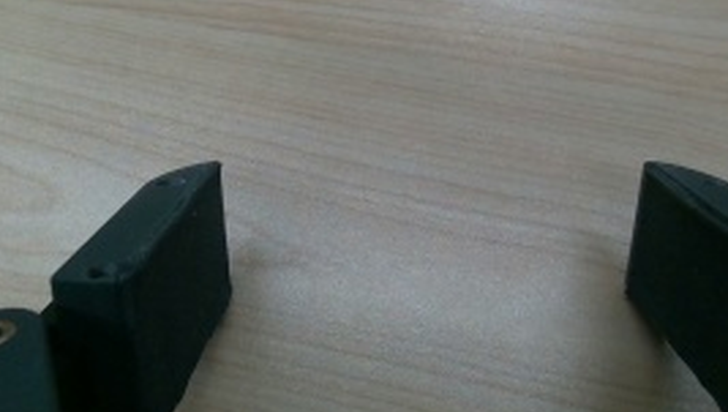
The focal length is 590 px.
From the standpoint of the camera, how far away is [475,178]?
0.374 ft

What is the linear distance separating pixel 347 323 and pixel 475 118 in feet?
0.16

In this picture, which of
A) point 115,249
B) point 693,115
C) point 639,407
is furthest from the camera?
point 693,115

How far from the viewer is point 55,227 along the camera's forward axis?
11.2 cm

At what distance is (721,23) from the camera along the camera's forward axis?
0.13 meters

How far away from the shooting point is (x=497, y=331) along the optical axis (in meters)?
0.10

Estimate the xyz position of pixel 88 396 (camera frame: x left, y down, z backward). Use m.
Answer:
(0.029, 0.020, -0.065)

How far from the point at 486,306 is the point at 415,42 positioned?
60 mm

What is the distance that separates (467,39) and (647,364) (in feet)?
0.24

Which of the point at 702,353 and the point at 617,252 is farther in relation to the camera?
the point at 617,252

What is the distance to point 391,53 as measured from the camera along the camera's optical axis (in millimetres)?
128

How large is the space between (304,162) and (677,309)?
0.07 meters

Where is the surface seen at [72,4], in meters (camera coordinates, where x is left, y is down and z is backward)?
(0.068, -0.047, -0.137)

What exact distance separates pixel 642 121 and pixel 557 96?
0.02m

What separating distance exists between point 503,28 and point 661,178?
0.06 m

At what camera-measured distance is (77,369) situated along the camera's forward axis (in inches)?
2.52

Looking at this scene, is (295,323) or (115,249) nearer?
(115,249)

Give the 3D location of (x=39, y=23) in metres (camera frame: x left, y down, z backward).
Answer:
(0.074, -0.042, -0.135)

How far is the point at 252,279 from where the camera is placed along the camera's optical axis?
0.351 feet

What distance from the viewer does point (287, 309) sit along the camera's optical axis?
104mm

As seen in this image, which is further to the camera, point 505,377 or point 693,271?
point 505,377

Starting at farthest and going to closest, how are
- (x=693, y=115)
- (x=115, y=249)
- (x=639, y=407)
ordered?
(x=693, y=115)
(x=639, y=407)
(x=115, y=249)

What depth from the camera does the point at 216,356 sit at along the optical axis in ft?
0.33
